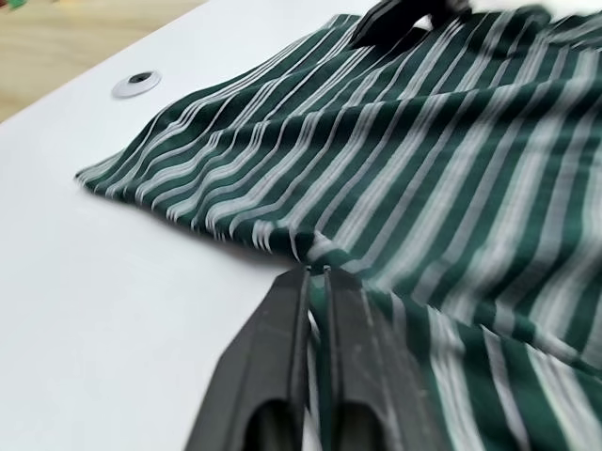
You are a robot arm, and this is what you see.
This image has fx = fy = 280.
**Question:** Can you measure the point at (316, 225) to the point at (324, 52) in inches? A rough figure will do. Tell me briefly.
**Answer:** 9 inches

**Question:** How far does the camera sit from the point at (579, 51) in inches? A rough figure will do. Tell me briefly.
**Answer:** Approximately 9 inches.

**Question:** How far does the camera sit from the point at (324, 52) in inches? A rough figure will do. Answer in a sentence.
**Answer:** The camera is 12 inches from the point at (324, 52).

